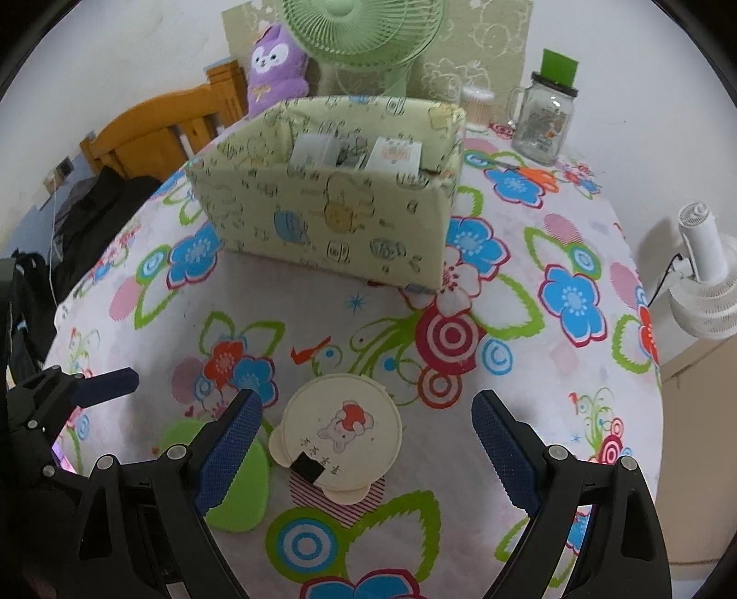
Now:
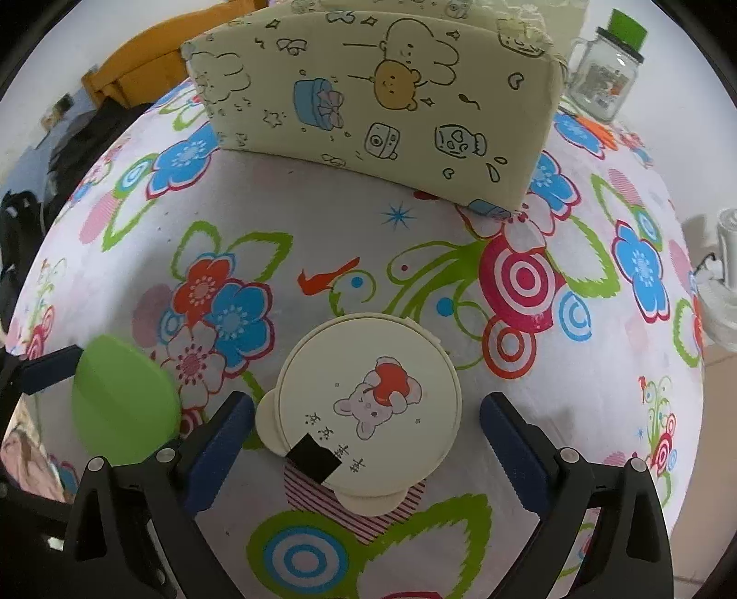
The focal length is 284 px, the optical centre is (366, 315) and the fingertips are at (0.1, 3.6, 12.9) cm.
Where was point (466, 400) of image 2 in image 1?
[407, 426]
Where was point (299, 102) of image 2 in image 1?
[278, 226]
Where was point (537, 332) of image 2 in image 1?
[462, 373]
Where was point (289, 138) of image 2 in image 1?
[275, 248]
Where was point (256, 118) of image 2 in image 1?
[250, 233]
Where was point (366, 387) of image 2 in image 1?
[337, 420]
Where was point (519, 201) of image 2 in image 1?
[437, 281]
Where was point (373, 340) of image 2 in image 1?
[340, 390]
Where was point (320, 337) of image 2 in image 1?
[307, 391]
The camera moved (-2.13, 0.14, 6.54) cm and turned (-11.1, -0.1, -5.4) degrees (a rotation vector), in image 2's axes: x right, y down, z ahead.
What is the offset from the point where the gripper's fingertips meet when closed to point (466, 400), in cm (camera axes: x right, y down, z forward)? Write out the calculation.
In image 1: (407, 426)
Lens distortion: too large to triangulate
Depth ≈ 11.3 cm
Right of the camera ≈ 4.3 cm
Down from the camera ≈ 3.7 cm
From the fingertips = (right, down, depth) - fingertips = (4.3, 3.7, 11.3) - (0.1, 3.6, 12.9) = (4.2, 0.1, -1.6) cm
If I closed now, would that point be between the fingertips? maybe
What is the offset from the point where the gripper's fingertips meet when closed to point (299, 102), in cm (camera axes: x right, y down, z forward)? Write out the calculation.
In image 1: (278, 226)
Lens distortion: too large to triangulate
Depth ≈ 11.0 cm
Right of the camera ≈ -3.4 cm
Down from the camera ≈ -10.7 cm
From the fingertips = (right, down, depth) - fingertips = (-3.4, -10.7, 11.0) - (0.1, 3.6, 12.9) = (-3.5, -14.3, -1.9) cm
If I closed now, would that point be between the fingertips? no
